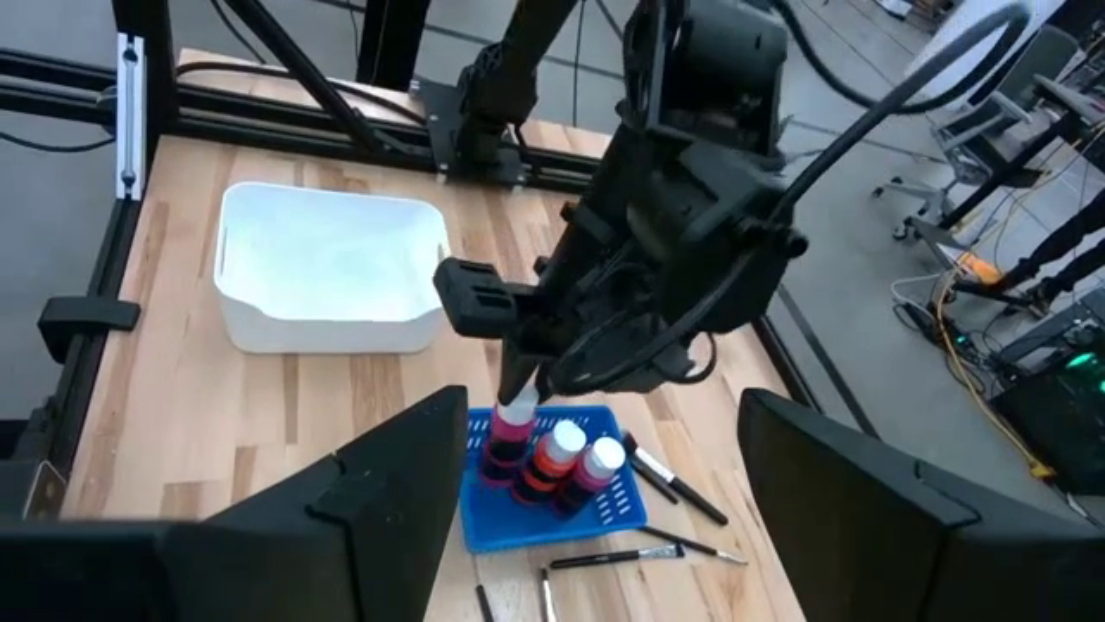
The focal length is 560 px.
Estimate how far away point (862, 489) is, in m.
0.07
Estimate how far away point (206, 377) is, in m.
0.46
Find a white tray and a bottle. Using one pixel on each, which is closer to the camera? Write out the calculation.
White tray: at (328, 256), depth ≈ 57.8 cm
Bottle: at (561, 443), depth ≈ 42.7 cm
Depths: 42.7 < 57.8
Answer: bottle
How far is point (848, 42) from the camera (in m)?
5.01
